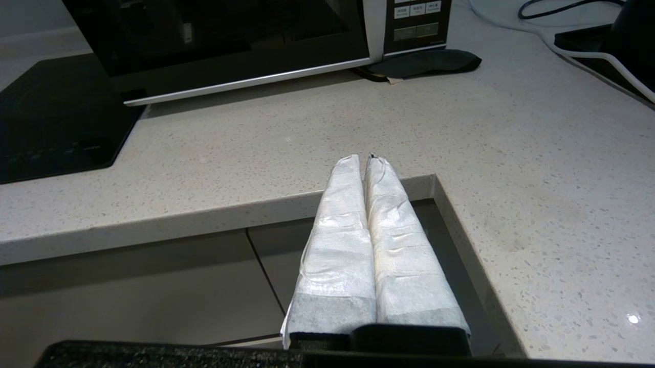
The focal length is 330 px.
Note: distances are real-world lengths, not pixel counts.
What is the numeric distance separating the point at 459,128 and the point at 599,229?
0.173 meters

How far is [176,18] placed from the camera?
0.411m

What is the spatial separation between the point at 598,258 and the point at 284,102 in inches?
15.82

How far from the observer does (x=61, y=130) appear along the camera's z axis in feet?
1.650

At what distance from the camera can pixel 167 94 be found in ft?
1.537

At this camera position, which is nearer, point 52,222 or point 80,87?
point 52,222

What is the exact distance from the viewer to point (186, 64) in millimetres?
447

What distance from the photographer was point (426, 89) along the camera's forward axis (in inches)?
18.31

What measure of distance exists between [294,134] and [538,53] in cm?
39.1

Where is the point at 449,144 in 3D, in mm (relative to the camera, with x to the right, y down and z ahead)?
(138, -46, 375)

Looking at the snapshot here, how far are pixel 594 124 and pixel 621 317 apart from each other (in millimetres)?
236

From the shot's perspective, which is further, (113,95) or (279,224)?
(113,95)

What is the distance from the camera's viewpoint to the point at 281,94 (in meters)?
0.503

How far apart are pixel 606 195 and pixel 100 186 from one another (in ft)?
1.779

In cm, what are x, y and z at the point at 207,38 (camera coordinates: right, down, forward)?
(-15.8, -19.3, 43.1)

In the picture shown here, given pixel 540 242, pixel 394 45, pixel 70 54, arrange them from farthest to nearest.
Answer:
pixel 70 54 → pixel 394 45 → pixel 540 242

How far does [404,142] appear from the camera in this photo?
0.385 metres

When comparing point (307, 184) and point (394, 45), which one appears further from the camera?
point (394, 45)

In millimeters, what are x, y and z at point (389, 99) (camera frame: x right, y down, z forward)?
(85, -120, 458)

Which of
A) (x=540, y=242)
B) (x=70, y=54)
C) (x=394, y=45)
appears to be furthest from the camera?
(x=70, y=54)

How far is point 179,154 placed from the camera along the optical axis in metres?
0.419

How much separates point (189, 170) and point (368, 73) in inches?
11.57

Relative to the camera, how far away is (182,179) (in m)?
0.381
